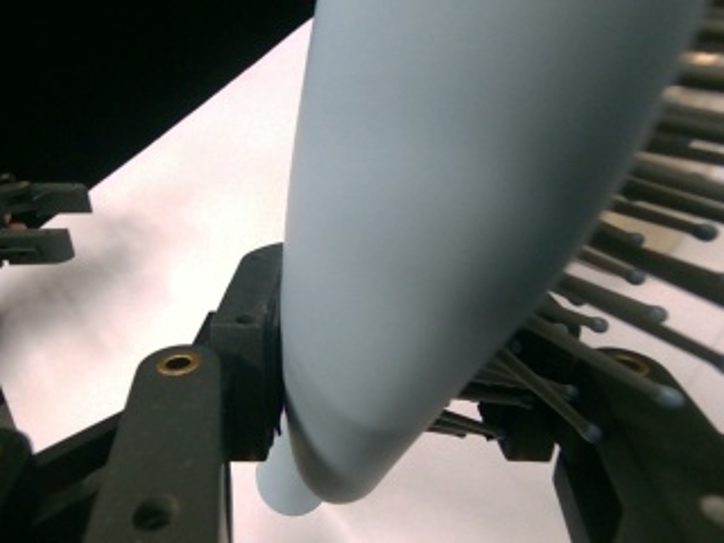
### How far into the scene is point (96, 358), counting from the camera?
Roughly 0.334 metres.

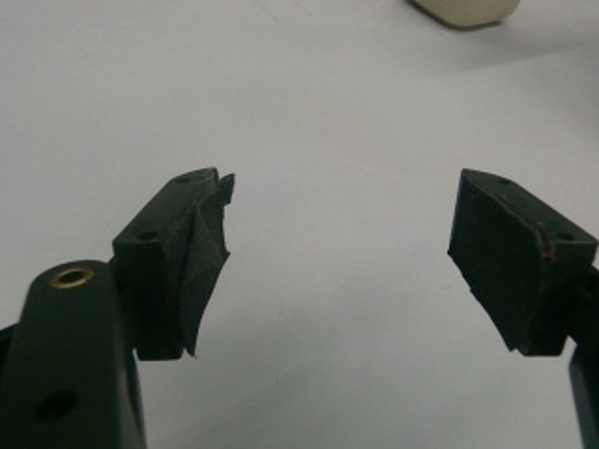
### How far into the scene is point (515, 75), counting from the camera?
Roughly 0.290 metres.

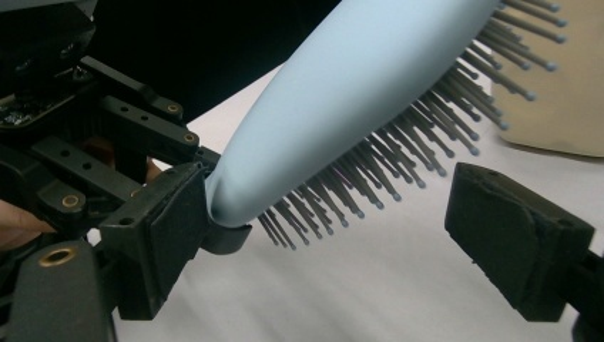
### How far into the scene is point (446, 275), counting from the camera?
Roughly 0.166 metres.

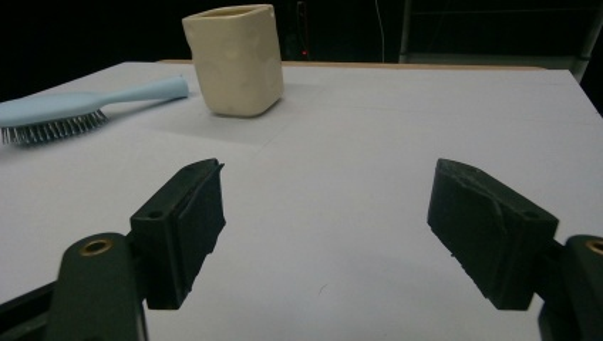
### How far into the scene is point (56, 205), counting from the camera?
Roughly 0.248 metres.

